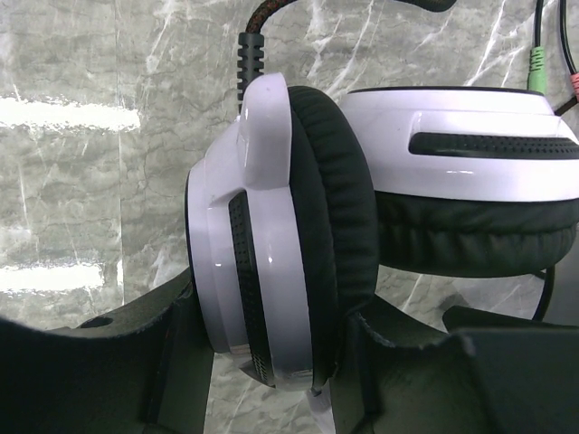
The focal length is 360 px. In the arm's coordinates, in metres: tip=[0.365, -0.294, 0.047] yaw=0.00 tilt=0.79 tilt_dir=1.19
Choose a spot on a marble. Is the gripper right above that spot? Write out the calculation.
Marble: at (118, 88)
Spot straight below the gripper: (253, 243)
Offset right in the picture: about -0.059 m
Offset up in the picture: about 0.072 m
Picture right, in the arm's axes = (cos(yaw), sin(yaw)) = (cos(0.00), sin(0.00)) = (1.000, 0.000)
Picture up, in the arm's axes = (-sin(yaw), cos(yaw)) = (0.000, 1.000)
Move = offset right * picture right + offset up * picture up = -0.059 * (1.000, 0.000) + 0.072 * (0.000, 1.000) = (-0.059, 0.072) m
New position = tip + move = (0.365, -0.294) + (-0.059, 0.072) = (0.306, -0.222) m
Distance to move = sqrt((-0.059)^2 + 0.072^2) = 0.093 m
Lined up (within 0.02 m)? 0.093 >= 0.02, so no
